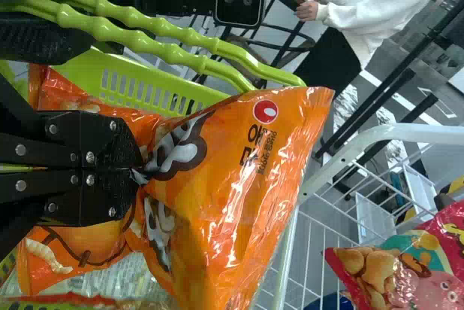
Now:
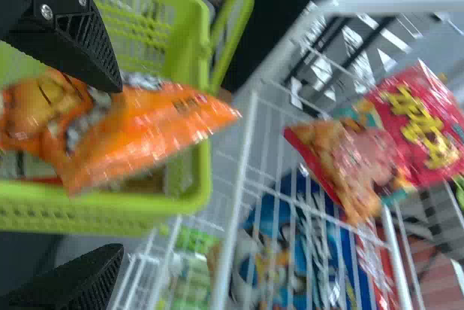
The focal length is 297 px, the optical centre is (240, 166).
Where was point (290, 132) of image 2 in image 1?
[333, 255]
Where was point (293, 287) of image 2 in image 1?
out of view
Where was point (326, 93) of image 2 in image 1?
[359, 171]
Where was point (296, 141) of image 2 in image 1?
[340, 269]
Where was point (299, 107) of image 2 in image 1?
[331, 183]
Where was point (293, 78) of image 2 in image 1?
[324, 153]
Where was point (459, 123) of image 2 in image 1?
out of view
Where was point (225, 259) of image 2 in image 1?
out of view
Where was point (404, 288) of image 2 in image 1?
out of view
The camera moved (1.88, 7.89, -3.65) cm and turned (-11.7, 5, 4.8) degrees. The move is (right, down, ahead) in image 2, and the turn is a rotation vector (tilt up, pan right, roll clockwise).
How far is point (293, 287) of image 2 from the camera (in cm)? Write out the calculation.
In image 1: out of view, so can't triangulate
Depth by eye: about 41.2 cm
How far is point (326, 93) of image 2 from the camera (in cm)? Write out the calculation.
In image 1: (359, 171)
Lens distortion: small
Without the rotation = (359, 171) rotated by (11.7, -5, -4.8) degrees = (329, 102)
Disparity in y = 102 - 93 = 9 px, too small to triangulate
Depth by eye: about 278.2 cm
